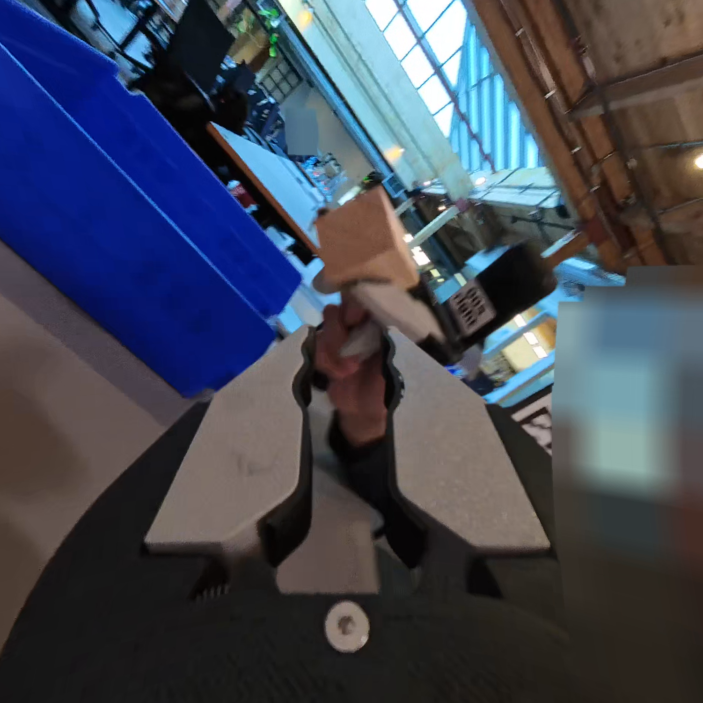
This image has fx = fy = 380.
Depth comparison between pixel [604, 28] and pixel [457, 553]: which is farther?
=> pixel [604, 28]
Estimate the camera's range to pixel [538, 409]. Give it in metres.
=> 1.10m
what depth is pixel [699, 141] at
Give it in metres.
=> 3.14m
